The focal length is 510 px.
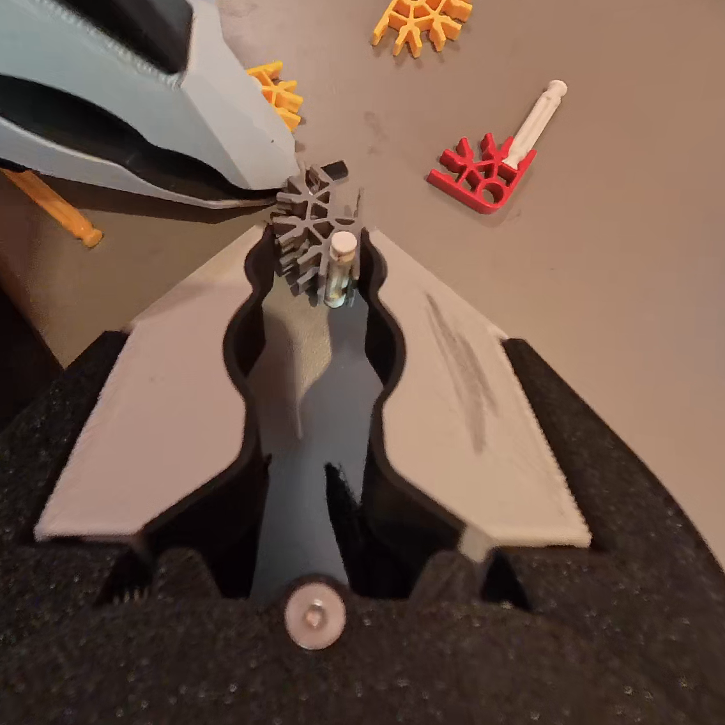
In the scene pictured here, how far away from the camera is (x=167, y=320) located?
0.094 m

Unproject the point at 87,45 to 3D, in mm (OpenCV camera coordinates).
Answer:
(-44, -50, 70)

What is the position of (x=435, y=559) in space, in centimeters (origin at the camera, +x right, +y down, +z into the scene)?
(0.8, 2.2, 6.5)

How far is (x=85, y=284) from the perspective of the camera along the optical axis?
0.144 metres

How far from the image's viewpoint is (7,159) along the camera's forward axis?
108mm

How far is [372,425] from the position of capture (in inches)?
3.16

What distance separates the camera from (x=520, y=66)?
0.158m

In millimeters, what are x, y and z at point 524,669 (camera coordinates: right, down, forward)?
(14, 27, 54)

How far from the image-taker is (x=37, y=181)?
0.458ft

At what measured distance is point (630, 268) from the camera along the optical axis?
0.159 meters

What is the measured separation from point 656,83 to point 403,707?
18.6cm

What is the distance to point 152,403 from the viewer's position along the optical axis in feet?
0.261

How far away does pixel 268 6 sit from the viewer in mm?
151
